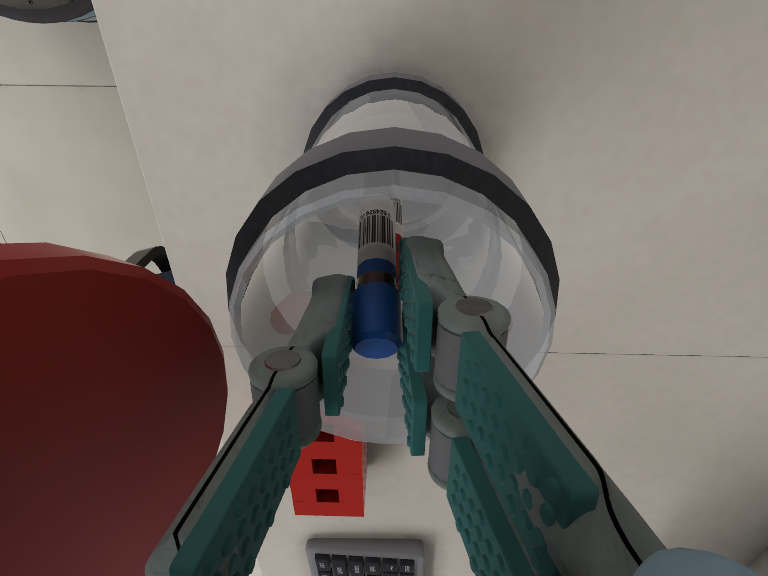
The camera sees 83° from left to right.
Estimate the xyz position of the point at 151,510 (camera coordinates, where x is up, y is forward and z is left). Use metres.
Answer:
(-0.053, 0.103, 0.055)

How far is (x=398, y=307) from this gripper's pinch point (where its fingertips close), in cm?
0.8

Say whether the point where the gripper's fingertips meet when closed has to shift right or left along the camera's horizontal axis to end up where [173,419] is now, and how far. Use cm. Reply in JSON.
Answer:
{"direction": "left", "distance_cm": 4.7}

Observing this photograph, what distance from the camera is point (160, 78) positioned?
24.0 centimetres

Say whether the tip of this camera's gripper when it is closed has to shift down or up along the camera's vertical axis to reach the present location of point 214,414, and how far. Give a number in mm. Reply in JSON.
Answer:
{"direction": "down", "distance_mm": 22}

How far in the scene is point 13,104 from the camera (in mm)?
1105

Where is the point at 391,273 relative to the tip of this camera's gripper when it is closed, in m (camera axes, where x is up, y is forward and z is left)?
(0.016, 0.008, -0.005)

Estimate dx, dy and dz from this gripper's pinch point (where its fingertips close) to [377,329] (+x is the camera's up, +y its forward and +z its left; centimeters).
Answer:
(-0.1, -0.9, 0.0)

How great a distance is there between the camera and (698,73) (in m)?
0.233

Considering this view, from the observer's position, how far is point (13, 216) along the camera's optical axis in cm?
127.4

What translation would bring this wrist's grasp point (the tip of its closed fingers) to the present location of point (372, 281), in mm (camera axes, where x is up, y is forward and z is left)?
(13, 3, 1)

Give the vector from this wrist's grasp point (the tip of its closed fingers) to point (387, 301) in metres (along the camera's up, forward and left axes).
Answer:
(0.007, -0.002, -0.003)

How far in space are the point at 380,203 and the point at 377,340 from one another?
0.055 metres

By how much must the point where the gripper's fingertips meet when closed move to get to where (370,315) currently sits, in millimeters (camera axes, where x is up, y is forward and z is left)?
(3, -6, 2)

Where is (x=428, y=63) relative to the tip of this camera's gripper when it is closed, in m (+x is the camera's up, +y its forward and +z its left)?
(0.132, 0.104, -0.026)

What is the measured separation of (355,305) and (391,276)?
0.052 feet

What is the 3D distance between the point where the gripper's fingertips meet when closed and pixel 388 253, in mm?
25

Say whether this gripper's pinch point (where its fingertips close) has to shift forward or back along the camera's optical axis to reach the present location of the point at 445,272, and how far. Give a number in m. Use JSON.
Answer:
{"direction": "back", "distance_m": 0.020}

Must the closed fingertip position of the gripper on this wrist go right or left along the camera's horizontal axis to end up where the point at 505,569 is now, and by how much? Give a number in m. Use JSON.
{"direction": "right", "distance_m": 0.022}
